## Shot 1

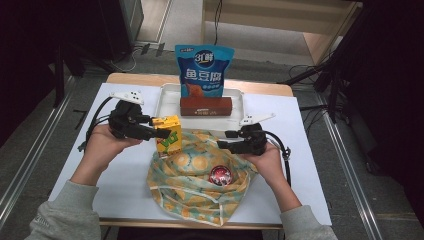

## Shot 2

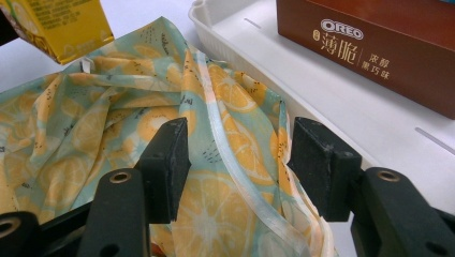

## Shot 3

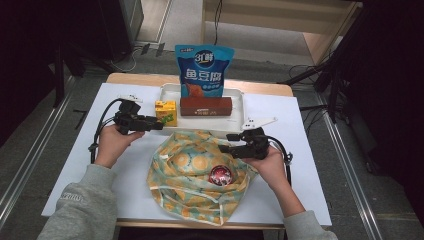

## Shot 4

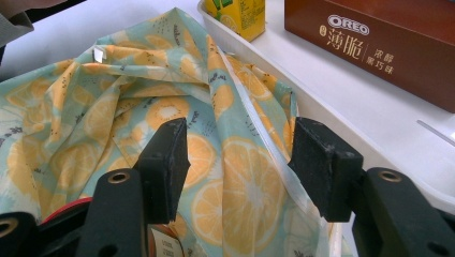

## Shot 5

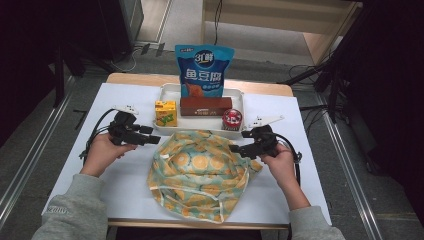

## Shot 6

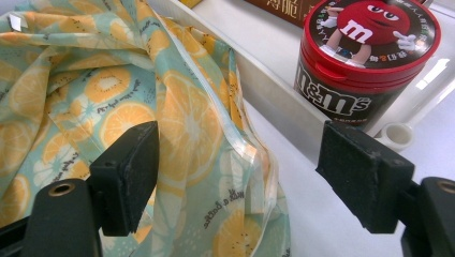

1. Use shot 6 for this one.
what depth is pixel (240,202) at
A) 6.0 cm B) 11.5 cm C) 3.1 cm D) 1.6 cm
B
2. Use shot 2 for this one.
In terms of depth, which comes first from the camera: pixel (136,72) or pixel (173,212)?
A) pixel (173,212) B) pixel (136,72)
A
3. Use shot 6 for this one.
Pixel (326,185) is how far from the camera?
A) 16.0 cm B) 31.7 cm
A
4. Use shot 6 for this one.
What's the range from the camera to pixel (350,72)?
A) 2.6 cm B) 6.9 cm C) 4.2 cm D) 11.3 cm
D
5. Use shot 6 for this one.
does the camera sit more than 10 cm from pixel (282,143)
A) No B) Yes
B
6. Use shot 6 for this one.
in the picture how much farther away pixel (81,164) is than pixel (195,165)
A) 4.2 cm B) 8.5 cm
B
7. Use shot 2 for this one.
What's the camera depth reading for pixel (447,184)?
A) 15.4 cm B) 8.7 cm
A
